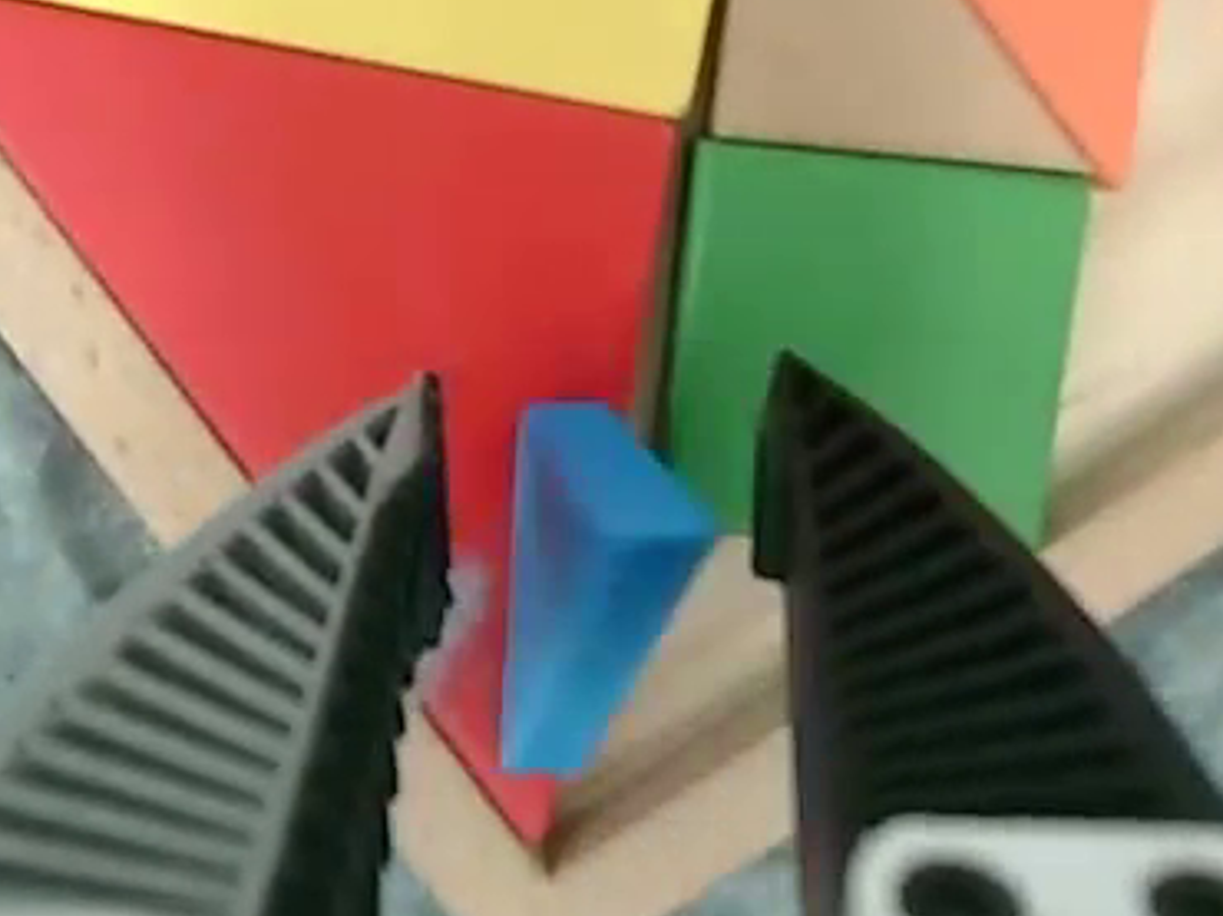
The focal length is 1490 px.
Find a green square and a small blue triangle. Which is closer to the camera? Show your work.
Green square: at (920, 279), depth ≈ 13.5 cm
Small blue triangle: at (613, 537), depth ≈ 11.0 cm
Depths: 11.0 < 13.5
Closer to the camera: small blue triangle
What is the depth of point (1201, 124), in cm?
14.1
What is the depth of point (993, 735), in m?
0.087
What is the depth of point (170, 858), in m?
0.080
